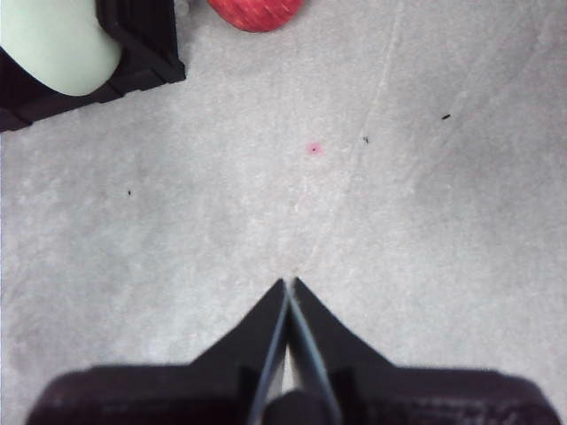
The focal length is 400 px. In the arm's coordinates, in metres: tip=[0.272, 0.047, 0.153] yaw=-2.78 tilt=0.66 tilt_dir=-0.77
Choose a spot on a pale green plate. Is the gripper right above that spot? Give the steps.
Pale green plate: pixel (53, 45)
Where the gripper would land: (355, 294)
Error right in the image ~ -0.153 m
Error up in the image ~ 0.139 m
Image right, in the arm's axes = (cos(yaw), sin(yaw)) = (cos(-2.78), sin(-2.78)) = (-0.935, -0.354)
Image up, in the arm's axes = (-sin(yaw), cos(yaw)) = (0.354, -0.935)
Move = error right * image right + error up * image up = -0.153 * (-0.935, -0.354) + 0.139 * (0.354, -0.935) = (0.192, -0.076) m
Goal = tip + move = (0.272, 0.047) + (0.192, -0.076) = (0.464, -0.029) m
Distance to move = sqrt(0.192**2 + (-0.076)**2) = 0.206 m
Lined up (within 0.02 m)? 0.206 >= 0.02, so no
